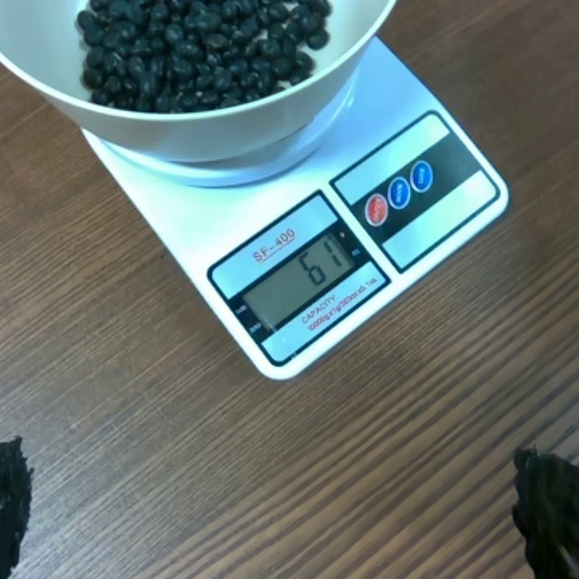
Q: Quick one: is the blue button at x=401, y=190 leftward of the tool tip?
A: nope
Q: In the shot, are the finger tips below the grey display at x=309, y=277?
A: yep
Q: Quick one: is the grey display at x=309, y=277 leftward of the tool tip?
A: nope
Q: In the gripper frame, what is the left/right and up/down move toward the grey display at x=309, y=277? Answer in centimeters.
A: 1.2 cm right, 2.9 cm down
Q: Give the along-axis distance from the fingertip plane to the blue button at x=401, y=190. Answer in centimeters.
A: 17.7 cm
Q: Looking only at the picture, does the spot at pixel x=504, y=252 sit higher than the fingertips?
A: yep
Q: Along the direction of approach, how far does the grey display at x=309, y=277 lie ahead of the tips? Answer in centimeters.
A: 14.9 cm
